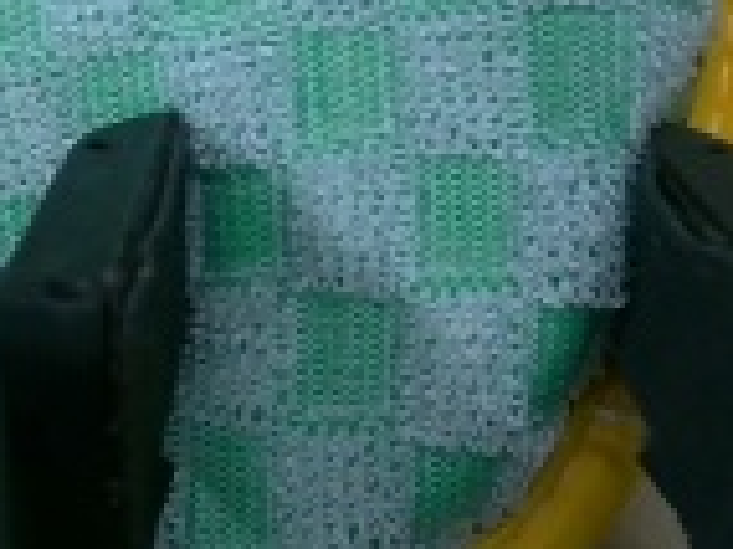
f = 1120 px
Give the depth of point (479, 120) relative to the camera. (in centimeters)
Around 9.6 cm.
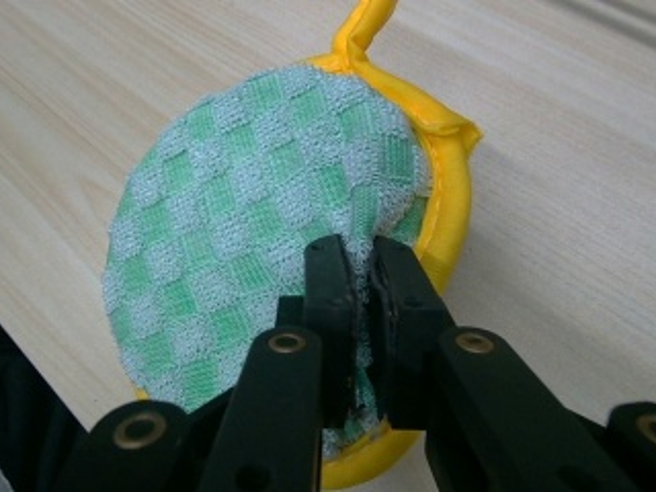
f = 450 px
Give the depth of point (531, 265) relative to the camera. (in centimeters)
Around 13.9 cm.
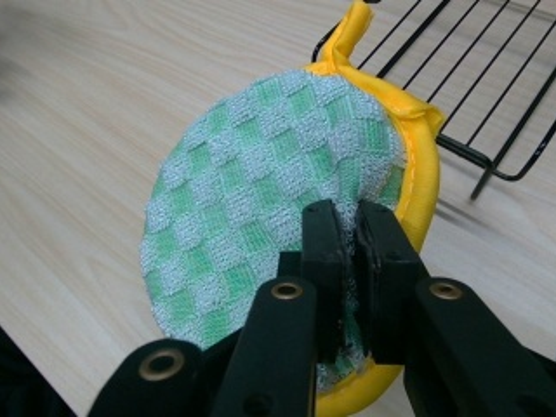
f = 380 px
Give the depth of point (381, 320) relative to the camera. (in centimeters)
Around 7.4 cm.
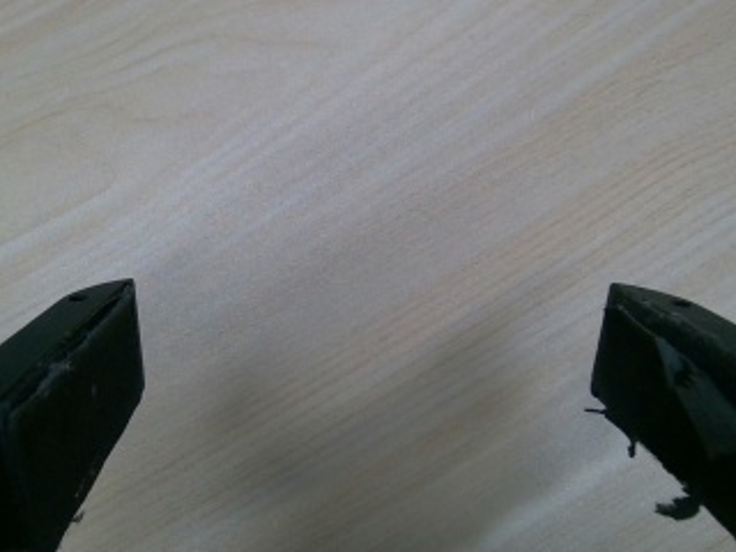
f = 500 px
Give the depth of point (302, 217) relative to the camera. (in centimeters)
Around 12.9 cm.
